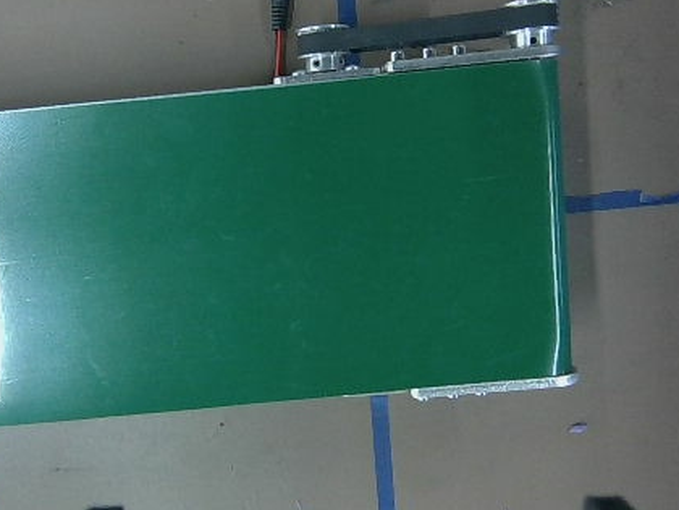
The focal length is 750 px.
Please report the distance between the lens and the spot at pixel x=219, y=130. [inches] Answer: About 13.8 in
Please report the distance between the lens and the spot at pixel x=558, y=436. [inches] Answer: About 17.6 in
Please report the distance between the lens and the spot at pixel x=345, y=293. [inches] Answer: About 14.3 in
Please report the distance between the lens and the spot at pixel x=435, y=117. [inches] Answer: About 13.9 in
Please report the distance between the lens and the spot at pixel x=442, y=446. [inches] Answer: About 17.5 in
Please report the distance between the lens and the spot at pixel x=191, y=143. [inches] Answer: About 13.8 in
